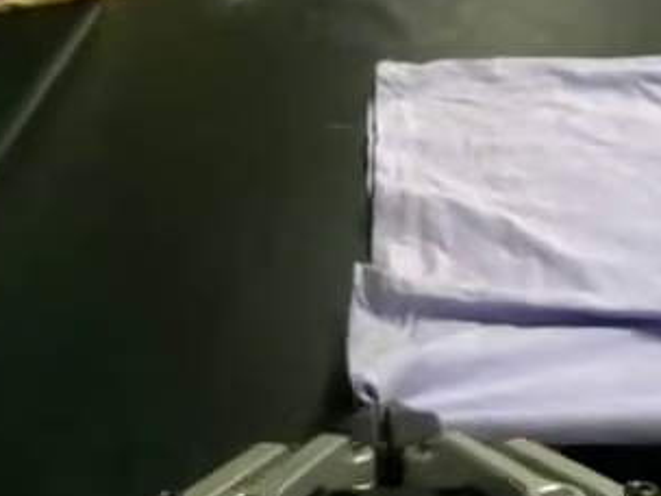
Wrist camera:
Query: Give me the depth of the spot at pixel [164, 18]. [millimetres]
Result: 590
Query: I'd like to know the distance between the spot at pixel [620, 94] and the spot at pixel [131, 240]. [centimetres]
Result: 29.2
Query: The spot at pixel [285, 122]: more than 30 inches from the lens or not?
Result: no
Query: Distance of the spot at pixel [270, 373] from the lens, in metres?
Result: 0.290
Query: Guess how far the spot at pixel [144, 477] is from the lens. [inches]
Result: 10.2
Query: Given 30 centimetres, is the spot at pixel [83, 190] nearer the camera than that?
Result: no
